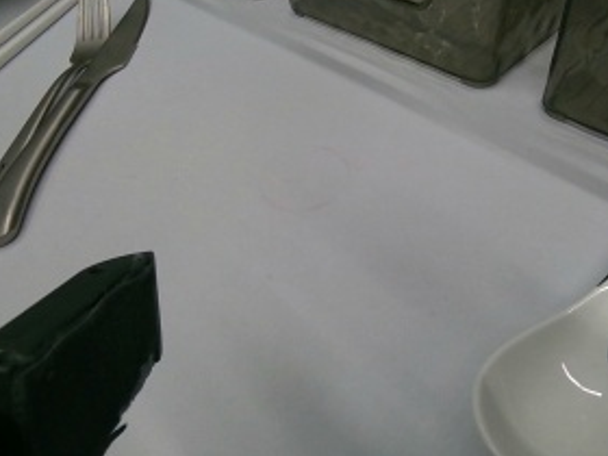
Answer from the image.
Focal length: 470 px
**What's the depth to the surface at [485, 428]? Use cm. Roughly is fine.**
12cm.

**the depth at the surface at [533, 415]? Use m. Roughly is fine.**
0.13m.

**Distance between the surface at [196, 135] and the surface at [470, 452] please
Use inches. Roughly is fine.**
7in.

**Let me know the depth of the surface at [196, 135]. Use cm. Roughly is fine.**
24cm.

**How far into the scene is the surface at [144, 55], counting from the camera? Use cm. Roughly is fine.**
30cm.

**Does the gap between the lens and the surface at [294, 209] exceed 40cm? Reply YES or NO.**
NO.

